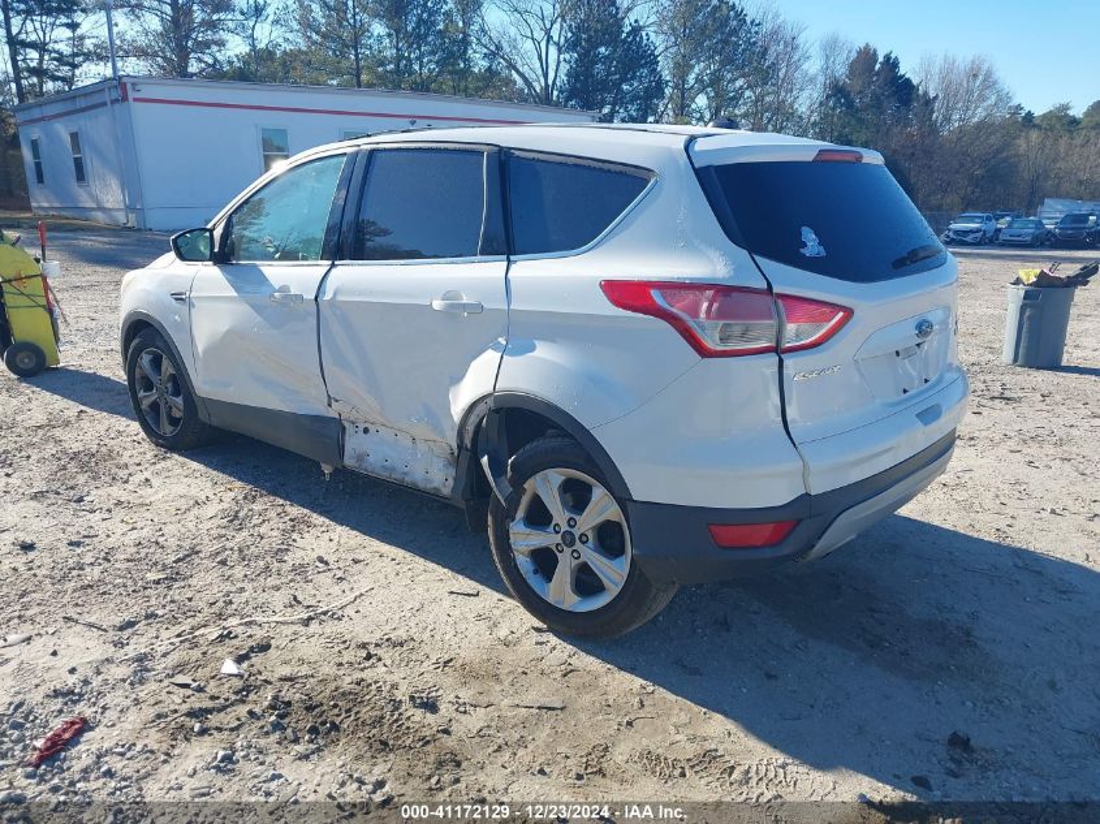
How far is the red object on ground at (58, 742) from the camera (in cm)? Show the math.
Edges: (28, 764), (85, 717)
Actual span ≈ 24.8 cm
Span in pixels = √((85 - 28)² + (764 - 717)²) = 74 px
Focal length ≈ 860 px
Depth = focal length × actual span / span in pixels = 860 × 24.8 / 74 = 288.2 cm
